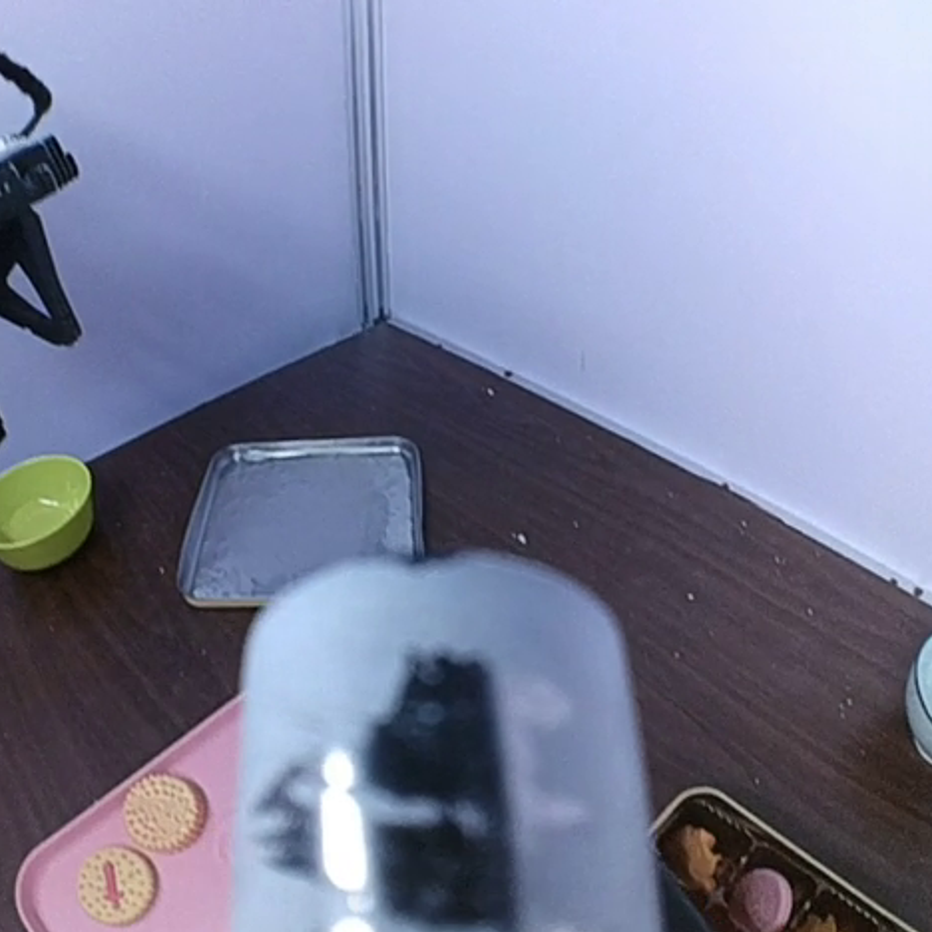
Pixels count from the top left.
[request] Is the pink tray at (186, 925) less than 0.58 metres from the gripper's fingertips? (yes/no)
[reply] yes
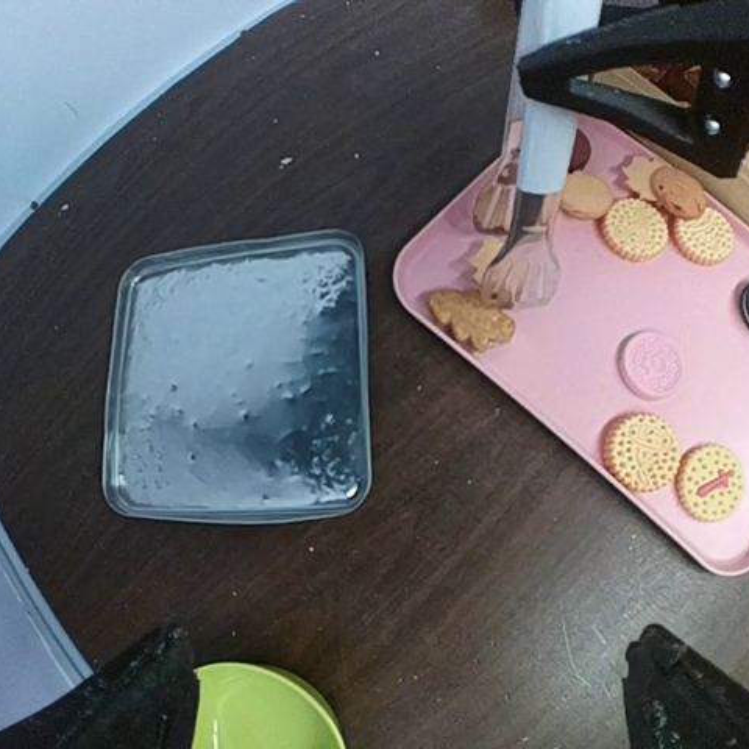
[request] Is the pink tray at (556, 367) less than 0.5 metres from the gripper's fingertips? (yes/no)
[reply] yes
